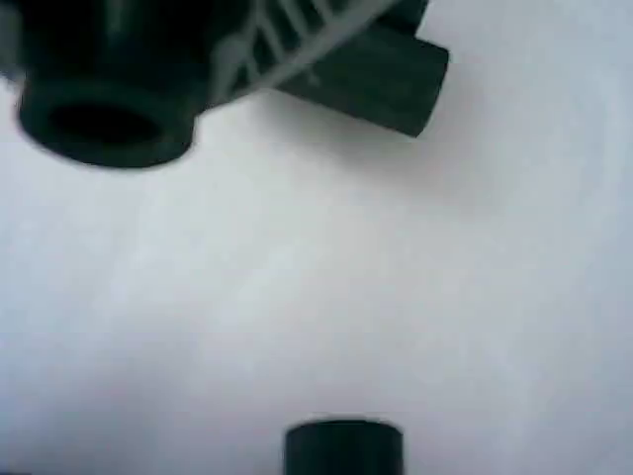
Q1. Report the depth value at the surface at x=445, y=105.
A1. Estimated at 17.1 centimeters.

